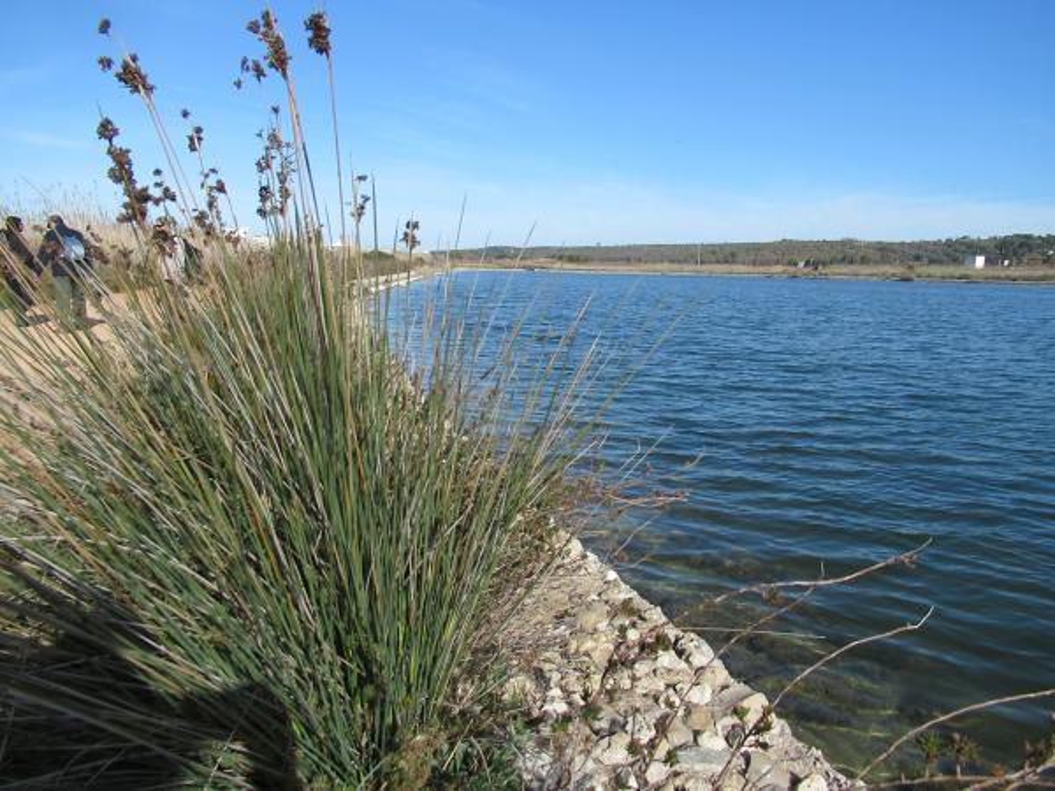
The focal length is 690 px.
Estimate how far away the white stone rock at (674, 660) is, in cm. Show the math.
Edge pixels: (656, 660), (688, 665)
Real size ~ 16.8 cm
Size in the image = sqrt((688 - 656)**2 + (665 - 660)**2) = 32 px
Distance from the camera = focal length * real size / size in the image = 690 * 16.8 / 32 = 362.2 cm
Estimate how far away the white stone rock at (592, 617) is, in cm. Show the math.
Edge pixels: (577, 616), (607, 616)
Real size ~ 17.0 cm
Size in the image = 607 - 577 = 30 px
Distance from the camera = focal length * real size / size in the image = 690 * 17.0 / 30 = 391.0 cm
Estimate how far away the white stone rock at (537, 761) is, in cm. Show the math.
Edge pixels: (516, 762), (553, 762)
Real size ~ 13.3 cm
Size in the image = 553 - 516 = 37 px
Distance from the camera = focal length * real size / size in the image = 690 * 13.3 / 37 = 248.0 cm
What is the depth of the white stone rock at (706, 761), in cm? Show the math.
Edge pixels: (675, 755), (728, 761)
Real size ~ 22.2 cm
Size in the image = sqrt((728 - 675)**2 + (761 - 755)**2) = 53 px
Distance from the camera = focal length * real size / size in the image = 690 * 22.2 / 53 = 289.0 cm
